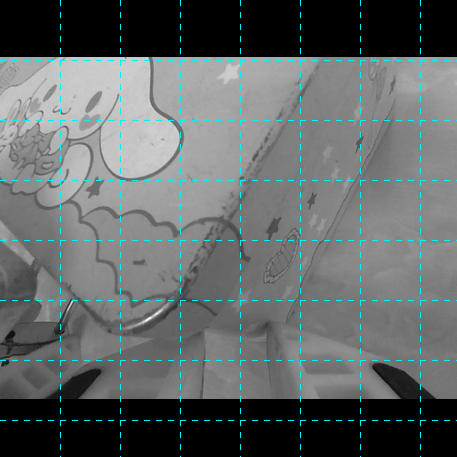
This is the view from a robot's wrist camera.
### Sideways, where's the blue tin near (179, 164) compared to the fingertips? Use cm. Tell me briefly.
Roughly 1.2 cm left.

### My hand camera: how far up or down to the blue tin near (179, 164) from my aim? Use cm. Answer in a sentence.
Move 6.0 cm up.

